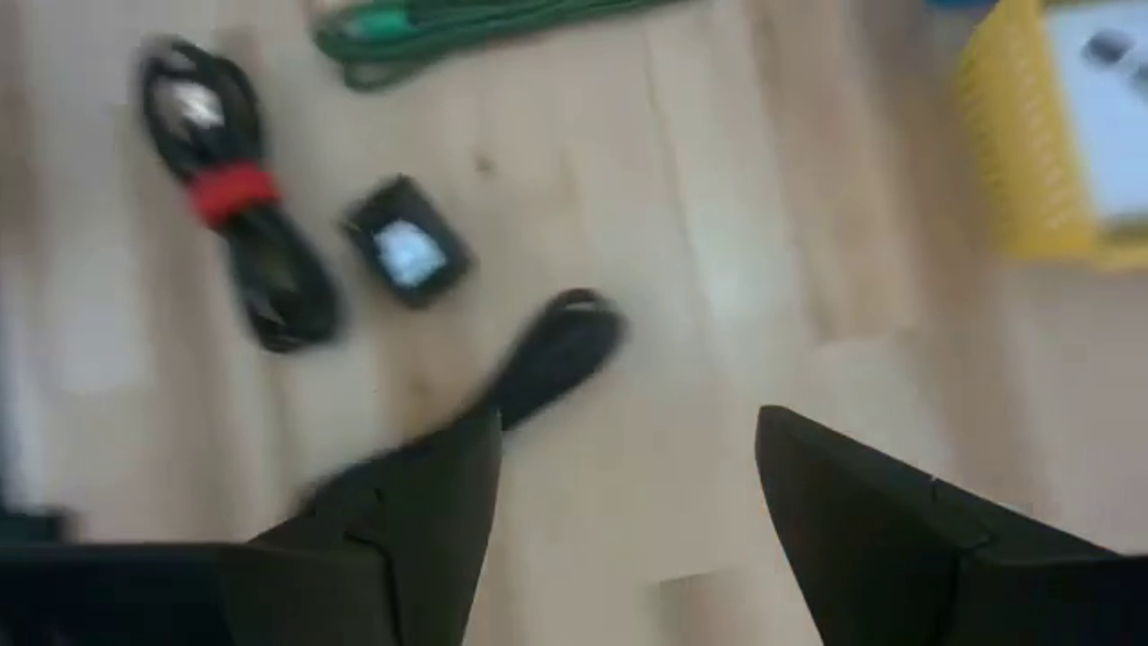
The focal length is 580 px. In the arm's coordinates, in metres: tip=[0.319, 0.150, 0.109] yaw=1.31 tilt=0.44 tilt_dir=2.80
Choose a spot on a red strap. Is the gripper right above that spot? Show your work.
Red strap: pixel (234, 187)
Where the gripper would land: (589, 398)
Gap right in the image ≈ -0.130 m
Gap up in the image ≈ 0.075 m
Image right, in the arm's axes = (cos(yaw), sin(yaw)) = (cos(1.31), sin(1.31)) = (0.258, 0.966)
Image up, in the arm's axes = (-sin(yaw), cos(yaw)) = (-0.966, 0.258)
Move = gap right · image right + gap up · image up = -0.130 · (0.258, 0.966) + 0.075 · (-0.966, 0.258) = (-0.106, -0.106) m
Goal = tip + move = (0.319, 0.150) + (-0.106, -0.106) = (0.213, 0.044) m
Distance to move = √((-0.106)² + (-0.106)²) = 0.150 m
Lined up (within 0.02 m)? 0.150 ≥ 0.02, so no
